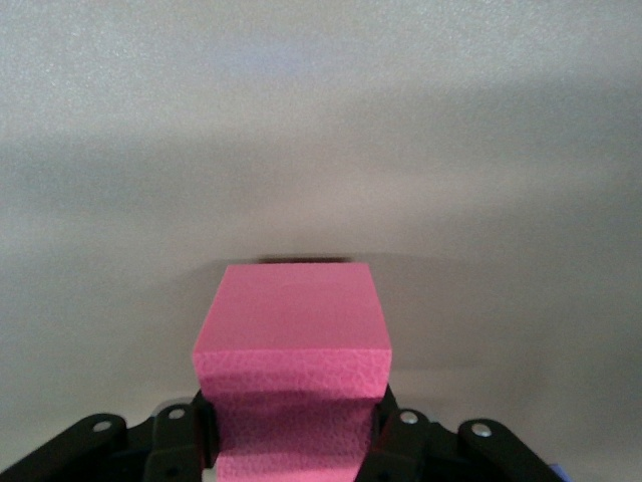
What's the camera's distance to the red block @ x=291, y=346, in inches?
Around 4.5 inches.
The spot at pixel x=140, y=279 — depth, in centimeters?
Close to 18.3 centimeters.
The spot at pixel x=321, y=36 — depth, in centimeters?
The spot at pixel x=321, y=36 sits about 14.4 centimeters away.
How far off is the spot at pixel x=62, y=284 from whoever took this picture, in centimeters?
Around 18.3 centimeters.
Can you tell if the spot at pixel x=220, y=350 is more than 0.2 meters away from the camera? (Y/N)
N
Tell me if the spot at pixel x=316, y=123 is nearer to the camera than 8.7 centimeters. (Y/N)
N
